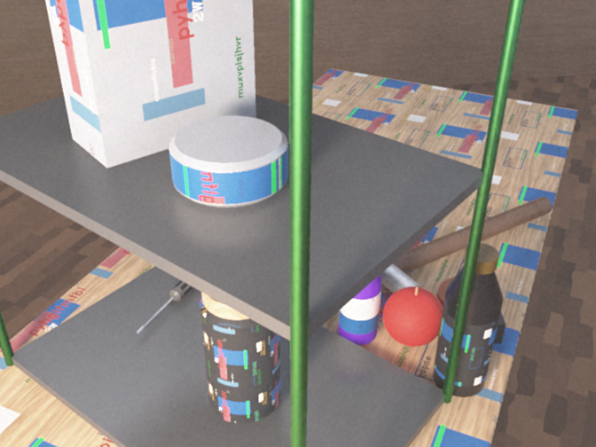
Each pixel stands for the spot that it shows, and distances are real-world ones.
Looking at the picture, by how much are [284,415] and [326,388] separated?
53 millimetres

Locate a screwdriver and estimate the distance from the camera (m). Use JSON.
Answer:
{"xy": [174, 295], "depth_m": 0.763}

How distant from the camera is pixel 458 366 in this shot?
645 millimetres

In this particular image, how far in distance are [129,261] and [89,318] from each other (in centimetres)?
12.2

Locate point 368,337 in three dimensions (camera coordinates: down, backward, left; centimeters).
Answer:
(12.2, -72.4, -7.6)

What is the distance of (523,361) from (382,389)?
4.322 feet

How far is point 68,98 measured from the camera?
1.757ft

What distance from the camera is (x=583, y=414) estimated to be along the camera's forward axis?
1688 mm

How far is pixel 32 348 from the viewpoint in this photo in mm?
708

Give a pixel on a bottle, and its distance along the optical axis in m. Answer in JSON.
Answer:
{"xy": [474, 326], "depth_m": 0.615}

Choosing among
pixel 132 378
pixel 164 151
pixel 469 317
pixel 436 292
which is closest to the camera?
pixel 164 151

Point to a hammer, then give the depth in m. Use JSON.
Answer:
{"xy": [458, 242], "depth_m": 0.855}

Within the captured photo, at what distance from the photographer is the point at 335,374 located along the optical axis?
26.64 inches

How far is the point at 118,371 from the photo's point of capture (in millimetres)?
681

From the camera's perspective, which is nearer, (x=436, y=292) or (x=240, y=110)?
(x=240, y=110)

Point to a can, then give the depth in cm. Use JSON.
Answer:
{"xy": [229, 160], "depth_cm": 45.9}

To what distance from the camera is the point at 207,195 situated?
0.47m

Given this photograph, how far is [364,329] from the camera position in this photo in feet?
2.35

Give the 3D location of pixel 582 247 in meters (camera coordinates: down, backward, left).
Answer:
(0.081, -2.302, -0.975)

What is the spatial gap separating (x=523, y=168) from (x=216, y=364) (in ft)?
2.20

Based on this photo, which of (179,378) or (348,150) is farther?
(179,378)
